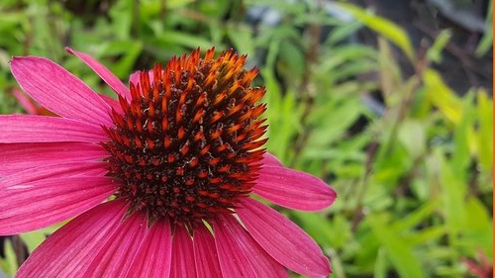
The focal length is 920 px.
Operator: I want to know how far the spot at 325,193 is from the camera.
[A] 221 millimeters
[B] 128 millimeters
Robot: A
Operator: distance camera the dark brown disc floret at pixel 188,138
[A] 205 millimeters
[B] 105 millimeters
[C] 53 millimeters
Robot: A
Operator: In the actual world, the dark brown disc floret at pixel 188,138 is how far from the pink coneflower at pixel 146,216?
Robot: 20 millimeters.
Operator: Could you estimate how far the pink coneflower at pixel 146,216 is from the camera?
[A] 333 millimeters
[B] 206 millimeters
Robot: B
Operator: Where along the depth axis is the spot at 5,122, counting from the camera?
[A] 195 millimeters
[B] 588 millimeters
[C] 339 millimeters
Robot: A
